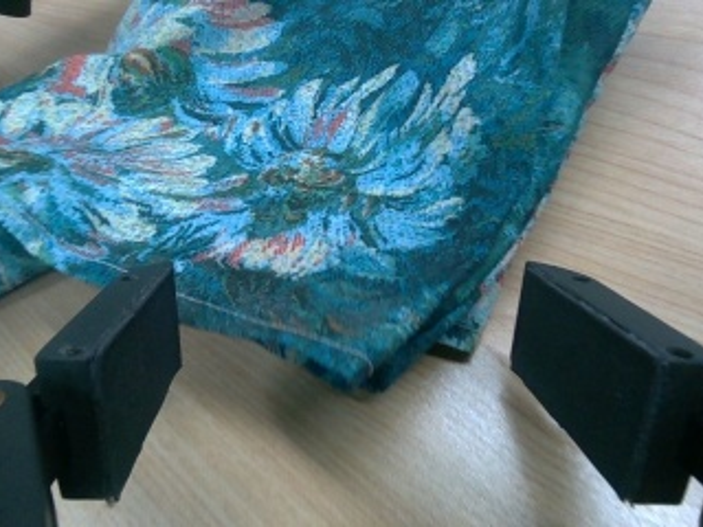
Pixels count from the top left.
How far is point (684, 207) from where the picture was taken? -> around 5.2 in
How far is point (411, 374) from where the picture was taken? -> around 4.6 in
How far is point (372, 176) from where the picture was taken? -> around 5.6 in
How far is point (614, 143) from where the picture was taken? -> around 5.9 in
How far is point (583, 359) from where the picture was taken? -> around 2.9 in
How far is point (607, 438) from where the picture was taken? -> around 2.8 in
